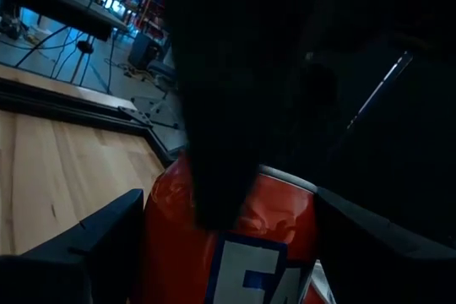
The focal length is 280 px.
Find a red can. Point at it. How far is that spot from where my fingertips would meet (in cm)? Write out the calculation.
Where the fingertips would meet: pixel (221, 200), depth ≈ 10.9 cm
Red can: pixel (243, 265), depth ≈ 7.9 cm
Forward = object depth - fingertip depth = 7.9 - 10.9 = -3.0 cm
Right of the fingertips ≈ 0.4 cm
Down from the fingertips ≈ 1.4 cm
Distance = sqrt(forward^2 + right^2 + down^2) = sqrt((-3.0)^2 + 0.4^2 + 1.4^2) = 3.3 cm
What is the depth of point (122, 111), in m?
0.563
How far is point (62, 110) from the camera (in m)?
0.457
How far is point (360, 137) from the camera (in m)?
1.170
